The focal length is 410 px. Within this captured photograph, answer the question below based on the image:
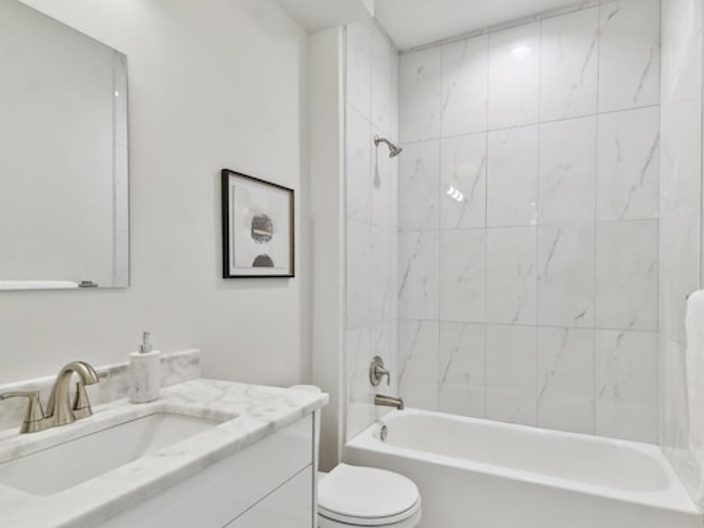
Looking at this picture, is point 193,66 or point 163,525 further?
point 193,66

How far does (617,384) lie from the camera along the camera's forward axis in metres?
2.17

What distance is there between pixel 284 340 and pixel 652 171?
2.12 m

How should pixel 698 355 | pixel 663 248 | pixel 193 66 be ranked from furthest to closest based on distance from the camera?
pixel 663 248
pixel 193 66
pixel 698 355

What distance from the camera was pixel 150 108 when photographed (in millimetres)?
1352

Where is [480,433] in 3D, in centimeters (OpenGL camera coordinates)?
(76, -101, -235)

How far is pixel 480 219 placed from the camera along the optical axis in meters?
2.57

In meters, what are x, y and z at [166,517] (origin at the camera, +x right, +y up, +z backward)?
(-0.32, -0.44, -0.73)

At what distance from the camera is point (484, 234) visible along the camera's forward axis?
255 centimetres

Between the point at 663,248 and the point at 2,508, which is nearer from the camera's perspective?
the point at 2,508

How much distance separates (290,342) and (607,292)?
1757 mm

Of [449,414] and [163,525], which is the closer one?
[163,525]

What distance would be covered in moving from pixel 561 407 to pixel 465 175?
1.53 meters

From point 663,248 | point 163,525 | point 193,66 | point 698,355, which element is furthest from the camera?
point 663,248

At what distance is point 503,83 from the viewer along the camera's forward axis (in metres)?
2.51

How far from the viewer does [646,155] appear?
2.13 metres

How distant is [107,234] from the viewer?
122 centimetres

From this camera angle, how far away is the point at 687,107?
63.3 inches

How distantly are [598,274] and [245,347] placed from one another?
1928mm

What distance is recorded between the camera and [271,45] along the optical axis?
6.25 ft

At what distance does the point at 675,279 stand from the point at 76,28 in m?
2.37

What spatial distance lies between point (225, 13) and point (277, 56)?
1.04 feet

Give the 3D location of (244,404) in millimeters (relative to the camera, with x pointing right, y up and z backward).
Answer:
(-286, -382, -1120)
